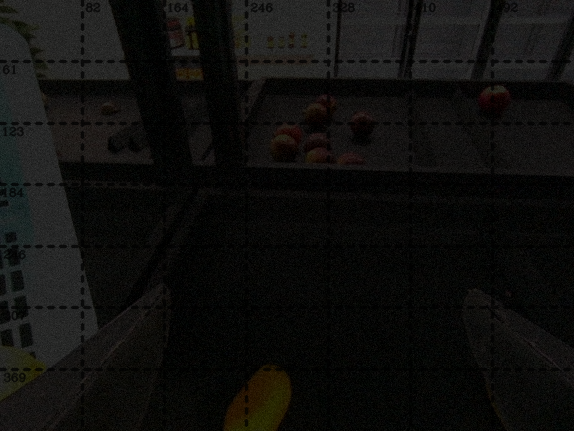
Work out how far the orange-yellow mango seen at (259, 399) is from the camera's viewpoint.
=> The depth is 44.4 cm.
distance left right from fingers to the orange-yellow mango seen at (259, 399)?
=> Roughly 4.3 cm left for the orange-yellow mango seen at (259, 399).
